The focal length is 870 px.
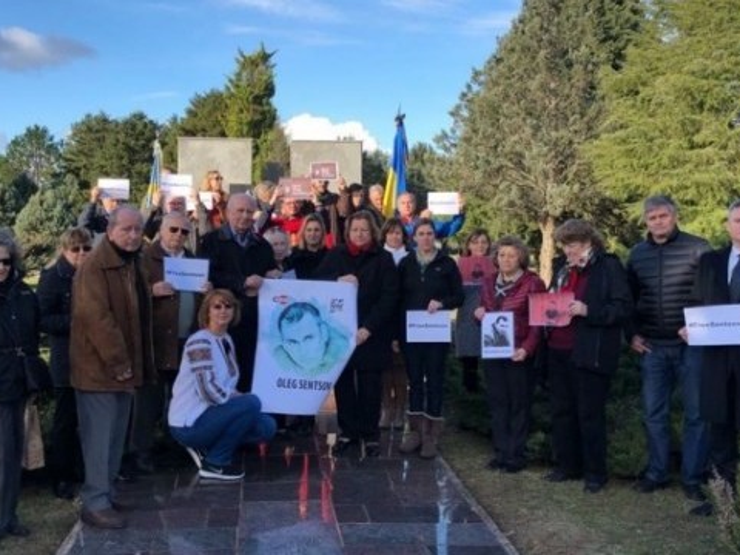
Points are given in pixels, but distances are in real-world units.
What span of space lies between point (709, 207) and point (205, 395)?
88.2ft

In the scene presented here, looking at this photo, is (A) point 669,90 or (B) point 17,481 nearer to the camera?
(B) point 17,481

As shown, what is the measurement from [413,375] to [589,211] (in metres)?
34.2

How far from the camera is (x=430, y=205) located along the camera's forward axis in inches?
479

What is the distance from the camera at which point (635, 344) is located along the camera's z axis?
6796 millimetres

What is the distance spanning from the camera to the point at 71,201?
44403 mm

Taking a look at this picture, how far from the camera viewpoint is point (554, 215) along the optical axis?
4062 centimetres

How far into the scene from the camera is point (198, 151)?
27865 millimetres

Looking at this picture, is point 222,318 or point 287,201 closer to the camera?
point 222,318

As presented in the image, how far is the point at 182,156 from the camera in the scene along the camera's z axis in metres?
27.5

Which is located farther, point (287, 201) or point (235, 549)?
point (287, 201)

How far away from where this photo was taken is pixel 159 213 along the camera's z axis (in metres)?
10.3

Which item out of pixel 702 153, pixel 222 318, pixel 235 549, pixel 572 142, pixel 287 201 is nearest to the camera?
pixel 235 549

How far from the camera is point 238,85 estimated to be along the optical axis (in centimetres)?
5220

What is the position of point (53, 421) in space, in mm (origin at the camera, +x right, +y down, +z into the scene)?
(-2536, 1154, 6958)

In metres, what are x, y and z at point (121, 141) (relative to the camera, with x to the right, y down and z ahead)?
(-19.74, -10.82, 68.98)

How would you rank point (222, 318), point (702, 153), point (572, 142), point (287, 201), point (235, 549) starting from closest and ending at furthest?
point (235, 549), point (222, 318), point (287, 201), point (702, 153), point (572, 142)

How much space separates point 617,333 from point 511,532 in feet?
5.77

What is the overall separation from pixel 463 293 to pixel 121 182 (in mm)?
5867

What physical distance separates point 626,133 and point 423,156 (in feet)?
61.5

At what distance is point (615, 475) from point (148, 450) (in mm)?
3895

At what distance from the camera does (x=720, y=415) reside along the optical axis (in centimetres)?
590

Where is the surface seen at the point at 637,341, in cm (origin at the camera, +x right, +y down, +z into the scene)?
(207, 50, 679)
